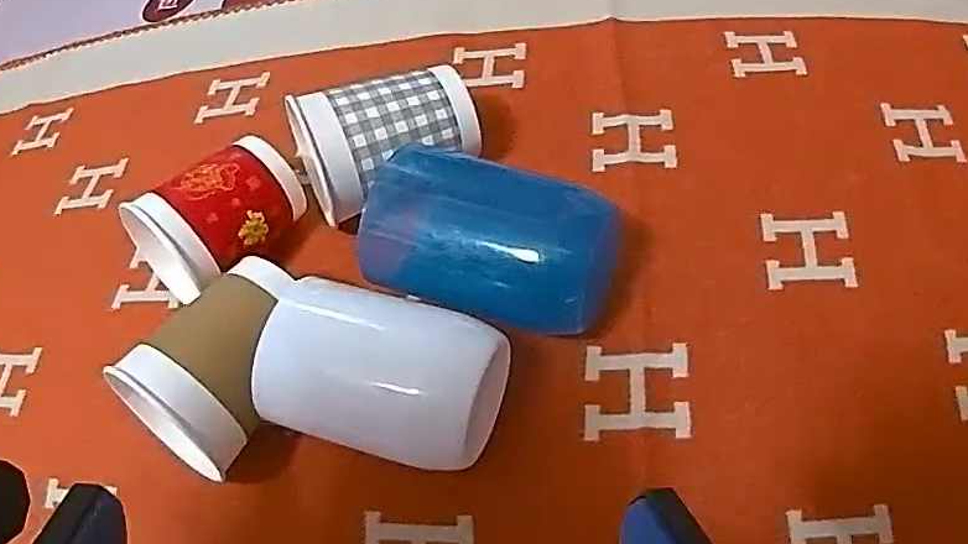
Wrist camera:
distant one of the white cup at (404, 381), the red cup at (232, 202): the red cup
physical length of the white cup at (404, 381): 3.9 inches
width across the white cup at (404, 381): 2.5 inches
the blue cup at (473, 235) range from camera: 12.3 inches
